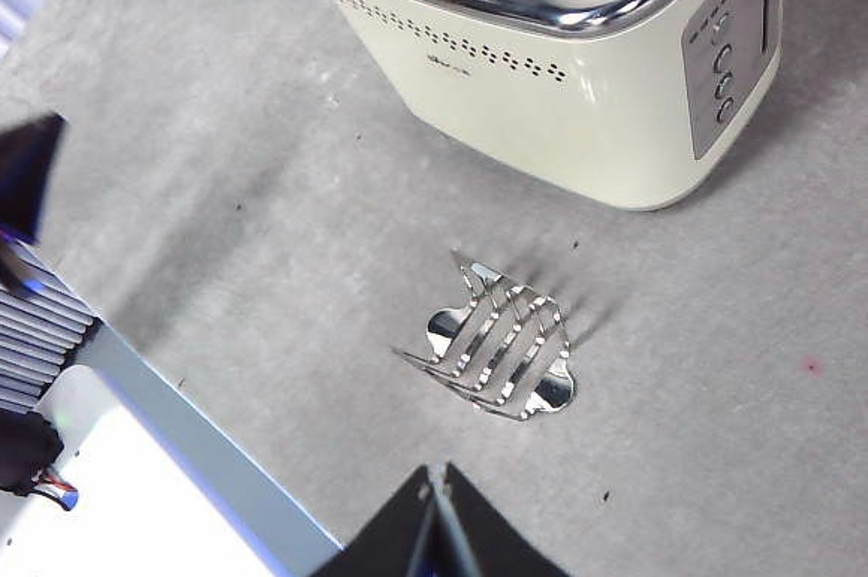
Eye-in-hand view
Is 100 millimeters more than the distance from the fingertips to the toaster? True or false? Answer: False
